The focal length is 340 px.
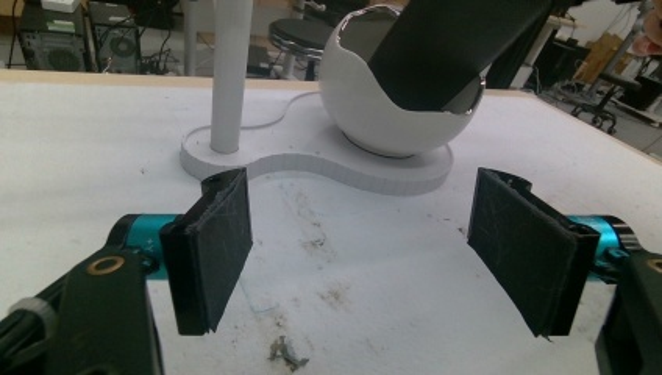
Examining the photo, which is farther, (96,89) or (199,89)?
(199,89)

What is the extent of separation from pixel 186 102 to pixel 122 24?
1.298 meters

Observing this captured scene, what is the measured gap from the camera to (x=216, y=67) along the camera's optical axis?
0.211 m

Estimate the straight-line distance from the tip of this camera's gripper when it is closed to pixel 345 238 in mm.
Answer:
111

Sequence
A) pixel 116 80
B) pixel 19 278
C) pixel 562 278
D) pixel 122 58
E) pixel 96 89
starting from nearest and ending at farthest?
pixel 562 278
pixel 19 278
pixel 96 89
pixel 116 80
pixel 122 58

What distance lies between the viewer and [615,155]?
0.506 metres

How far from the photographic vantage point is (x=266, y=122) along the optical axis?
0.949 ft

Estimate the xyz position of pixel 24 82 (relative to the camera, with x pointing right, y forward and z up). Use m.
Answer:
(-0.276, 0.303, 0.095)

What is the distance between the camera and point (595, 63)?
3.592 meters

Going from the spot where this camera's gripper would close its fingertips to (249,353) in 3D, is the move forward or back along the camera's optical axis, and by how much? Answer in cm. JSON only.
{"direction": "forward", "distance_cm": 3.5}

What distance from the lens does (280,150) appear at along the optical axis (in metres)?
0.260

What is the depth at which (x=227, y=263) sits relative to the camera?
0.279 feet

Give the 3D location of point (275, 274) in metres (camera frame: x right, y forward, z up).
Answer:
(-0.031, 0.186, -0.047)

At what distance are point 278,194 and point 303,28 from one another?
1.055 metres

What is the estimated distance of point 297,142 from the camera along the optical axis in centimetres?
27.6

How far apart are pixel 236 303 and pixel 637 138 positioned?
13.311 ft

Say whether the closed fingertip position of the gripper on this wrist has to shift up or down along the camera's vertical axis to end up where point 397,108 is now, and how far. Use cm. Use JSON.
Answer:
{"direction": "up", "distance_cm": 6.3}

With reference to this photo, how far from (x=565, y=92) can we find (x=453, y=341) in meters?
4.300

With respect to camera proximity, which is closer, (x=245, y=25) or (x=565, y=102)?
(x=245, y=25)

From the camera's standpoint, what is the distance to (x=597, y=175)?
42.2 cm

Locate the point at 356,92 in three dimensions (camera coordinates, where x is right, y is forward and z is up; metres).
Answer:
(0.018, 0.247, 0.069)

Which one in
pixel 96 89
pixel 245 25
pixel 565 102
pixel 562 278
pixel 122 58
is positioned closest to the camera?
pixel 562 278

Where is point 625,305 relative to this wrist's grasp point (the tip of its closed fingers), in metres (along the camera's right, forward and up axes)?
(0.046, -0.050, -0.015)

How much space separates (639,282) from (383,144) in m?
0.215

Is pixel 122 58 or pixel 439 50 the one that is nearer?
pixel 439 50

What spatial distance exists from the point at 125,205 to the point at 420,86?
0.215 m

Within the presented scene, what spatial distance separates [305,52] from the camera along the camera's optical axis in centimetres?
105.2
